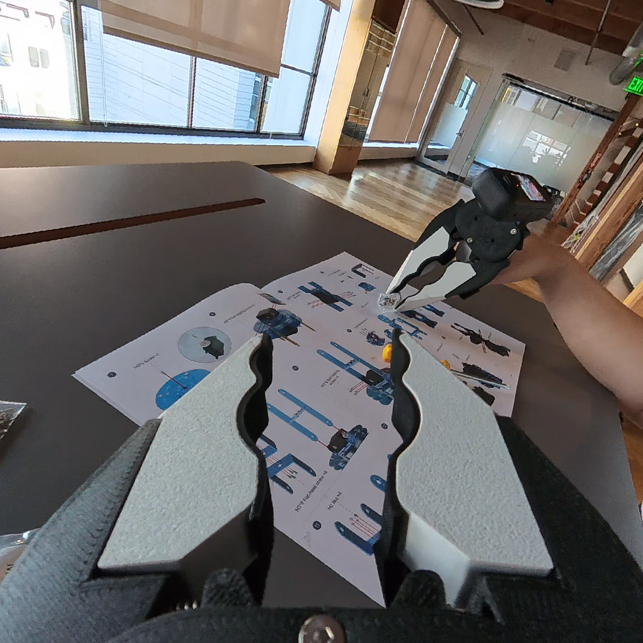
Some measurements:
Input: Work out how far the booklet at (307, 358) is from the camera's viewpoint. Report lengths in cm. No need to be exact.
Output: The camera is 33 cm from the booklet at (307, 358).
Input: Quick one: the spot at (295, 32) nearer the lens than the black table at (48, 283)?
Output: no
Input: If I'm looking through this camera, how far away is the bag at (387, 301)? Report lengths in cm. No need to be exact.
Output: Approximately 47 cm.
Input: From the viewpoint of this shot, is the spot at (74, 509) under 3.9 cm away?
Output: no
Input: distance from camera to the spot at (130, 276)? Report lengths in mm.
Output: Estimated at 387 mm.
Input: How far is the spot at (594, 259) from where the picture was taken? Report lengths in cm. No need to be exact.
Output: About 409 cm from the camera.
